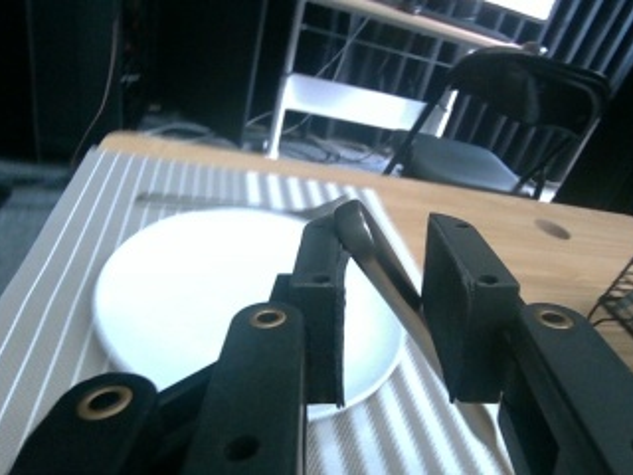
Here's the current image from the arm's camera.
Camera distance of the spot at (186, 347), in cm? 26.4 centimeters.
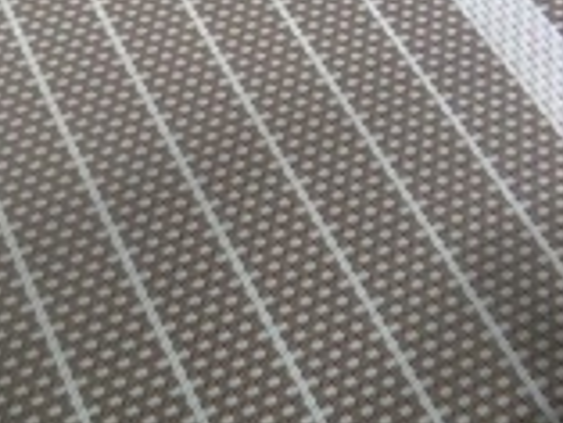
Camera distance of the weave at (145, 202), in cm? 10.6 centimeters.
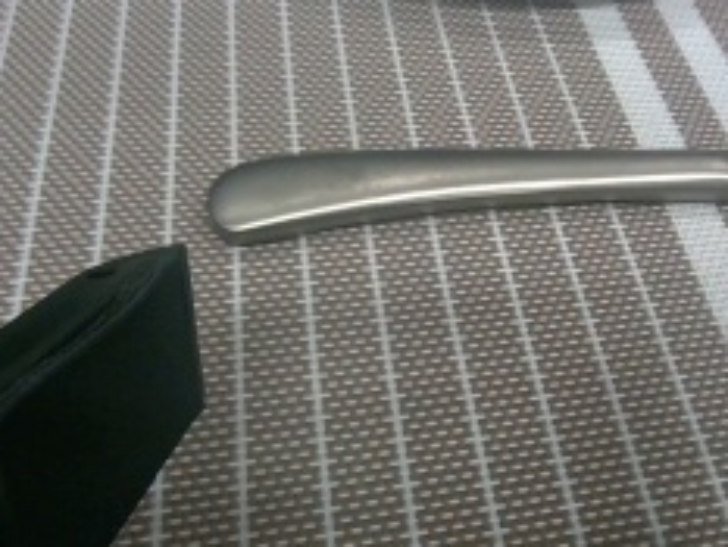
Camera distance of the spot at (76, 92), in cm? 16.3 centimeters.
